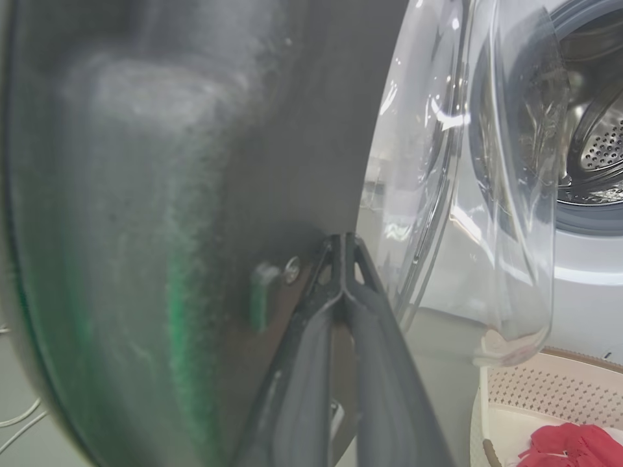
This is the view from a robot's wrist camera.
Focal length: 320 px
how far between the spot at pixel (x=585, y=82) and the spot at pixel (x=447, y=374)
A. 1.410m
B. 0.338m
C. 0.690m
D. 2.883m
C.
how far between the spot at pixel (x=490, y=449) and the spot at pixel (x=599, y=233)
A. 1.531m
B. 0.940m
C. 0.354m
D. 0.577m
C.
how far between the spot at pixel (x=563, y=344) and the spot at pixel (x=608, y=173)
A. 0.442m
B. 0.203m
A.
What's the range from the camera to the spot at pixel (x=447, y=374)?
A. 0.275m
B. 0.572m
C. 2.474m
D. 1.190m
B.
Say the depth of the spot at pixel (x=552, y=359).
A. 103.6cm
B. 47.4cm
B.
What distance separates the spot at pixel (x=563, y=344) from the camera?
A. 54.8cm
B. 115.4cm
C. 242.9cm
A.
